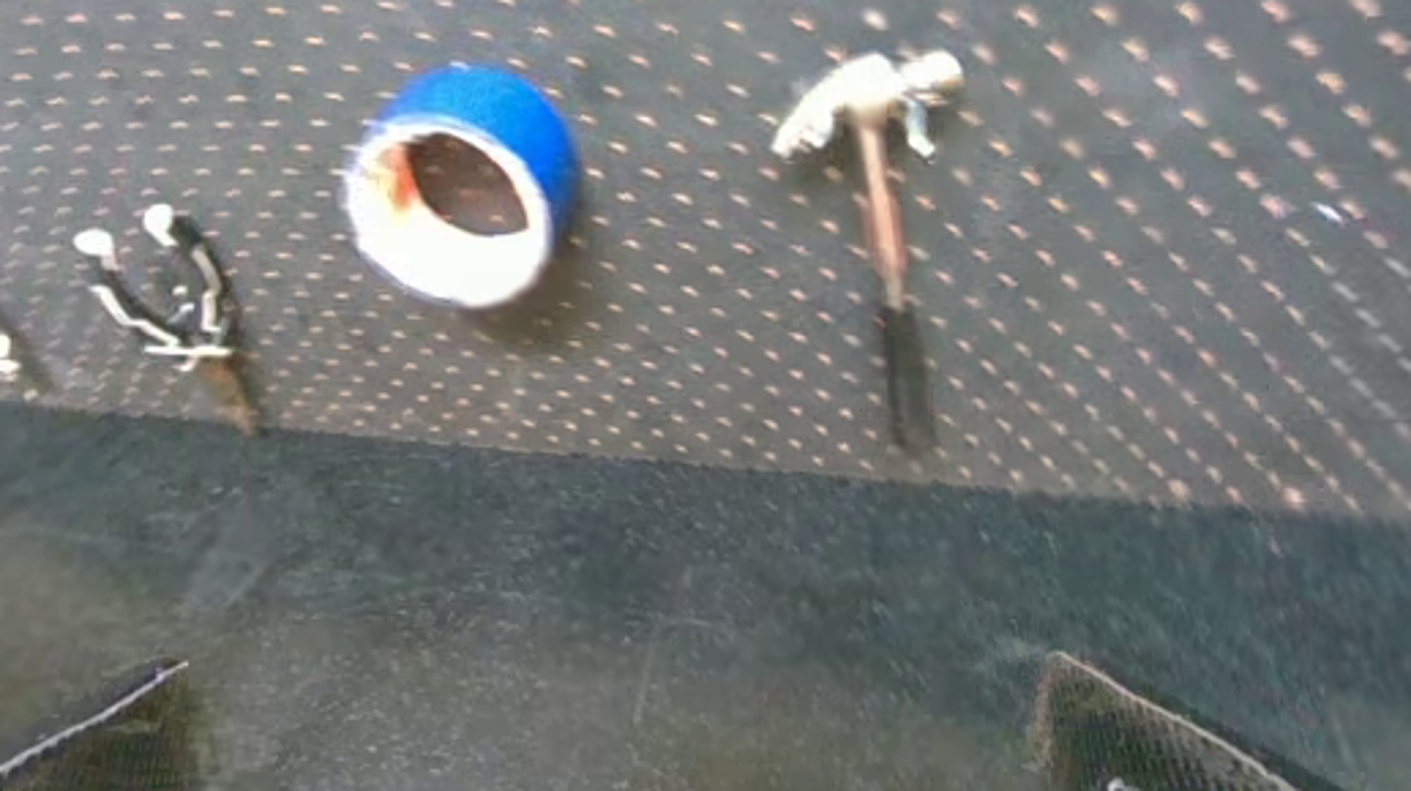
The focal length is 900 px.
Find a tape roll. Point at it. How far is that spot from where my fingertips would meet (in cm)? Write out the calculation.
Where the fingertips would meet: pixel (622, 673), depth ≈ 9.9 cm
Tape roll: pixel (470, 105), depth ≈ 34.6 cm
Forward = object depth − fingertip depth = 34.6 − 9.9 = 24.7 cm
Right of the fingertips ≈ -5.8 cm
Down from the fingertips ≈ -14.4 cm
Distance = √(forward² + right² + down²) = √(24.7² + (-5.8)² + (-14.4)²) = 29.2 cm
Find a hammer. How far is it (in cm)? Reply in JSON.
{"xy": [871, 91], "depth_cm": 33.8}
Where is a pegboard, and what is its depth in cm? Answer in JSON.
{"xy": [1204, 282], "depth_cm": 36.4}
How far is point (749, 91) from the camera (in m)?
0.353
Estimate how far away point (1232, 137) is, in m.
0.322
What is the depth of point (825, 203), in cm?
37.9
